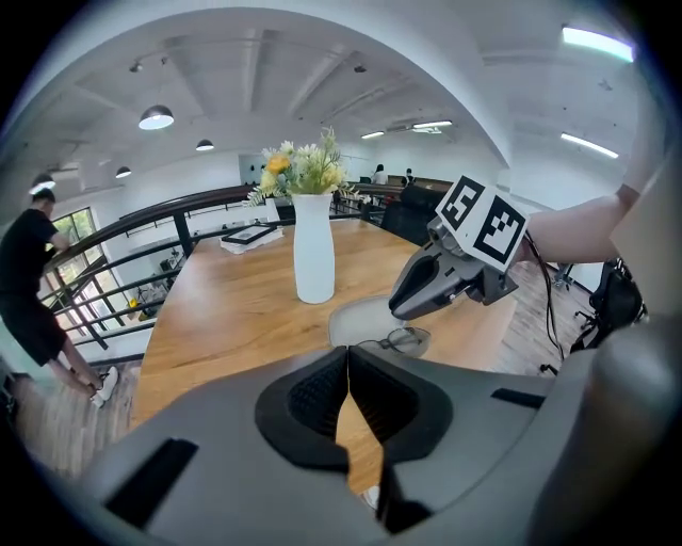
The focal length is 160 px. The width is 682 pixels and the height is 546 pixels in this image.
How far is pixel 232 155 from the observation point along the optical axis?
14.769ft

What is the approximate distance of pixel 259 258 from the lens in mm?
561

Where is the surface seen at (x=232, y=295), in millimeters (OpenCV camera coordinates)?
(-293, 67, 381)

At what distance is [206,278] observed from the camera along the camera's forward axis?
430 mm

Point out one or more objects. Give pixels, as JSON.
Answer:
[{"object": "glasses", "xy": [405, 342]}, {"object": "case", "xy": [357, 319]}]

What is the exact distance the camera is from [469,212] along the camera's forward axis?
130 millimetres

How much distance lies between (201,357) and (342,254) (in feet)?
1.750

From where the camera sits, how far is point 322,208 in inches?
11.49

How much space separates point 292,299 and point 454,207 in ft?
1.233

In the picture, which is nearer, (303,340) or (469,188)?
(469,188)

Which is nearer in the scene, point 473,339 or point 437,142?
point 473,339

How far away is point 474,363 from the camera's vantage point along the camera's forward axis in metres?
0.246

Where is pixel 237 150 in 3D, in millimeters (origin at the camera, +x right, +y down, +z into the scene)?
(-3817, -4361, 4416)

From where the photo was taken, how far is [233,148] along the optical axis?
429.3cm

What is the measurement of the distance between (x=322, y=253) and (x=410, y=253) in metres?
0.490

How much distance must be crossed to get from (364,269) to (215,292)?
465mm

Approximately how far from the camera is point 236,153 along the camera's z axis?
14.863 ft

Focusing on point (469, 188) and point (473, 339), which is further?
point (473, 339)
